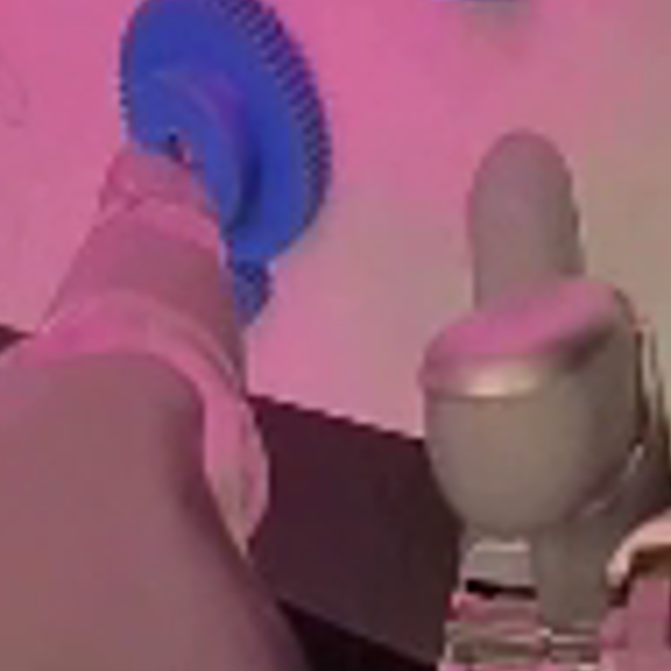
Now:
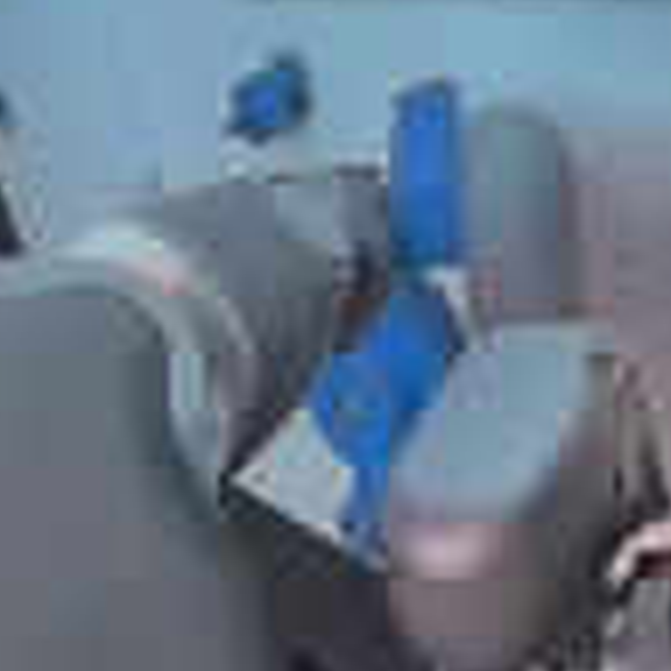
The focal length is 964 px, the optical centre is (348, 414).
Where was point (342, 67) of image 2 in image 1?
out of view
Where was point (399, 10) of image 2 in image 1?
out of view
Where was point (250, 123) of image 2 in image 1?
out of view
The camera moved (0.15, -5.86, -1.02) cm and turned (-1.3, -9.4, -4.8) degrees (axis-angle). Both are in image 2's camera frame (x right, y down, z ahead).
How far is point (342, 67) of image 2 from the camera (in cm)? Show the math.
In image 1: out of view, so can't triangulate
Estimated depth ~ 21.0 cm
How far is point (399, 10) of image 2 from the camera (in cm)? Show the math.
In image 1: out of view, so can't triangulate
Estimated depth ~ 19.0 cm
